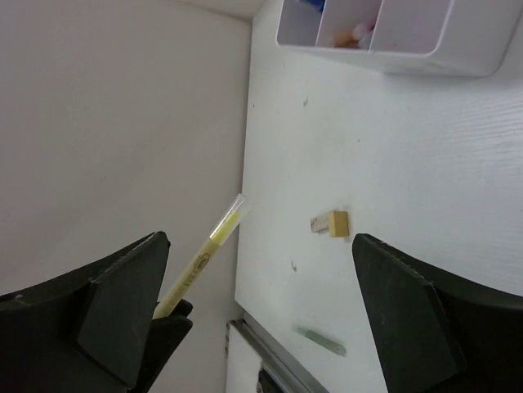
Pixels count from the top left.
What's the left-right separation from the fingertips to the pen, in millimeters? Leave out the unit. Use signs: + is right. -39
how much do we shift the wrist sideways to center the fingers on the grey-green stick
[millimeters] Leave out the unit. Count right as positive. 86
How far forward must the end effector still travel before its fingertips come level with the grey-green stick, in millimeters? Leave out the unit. 52
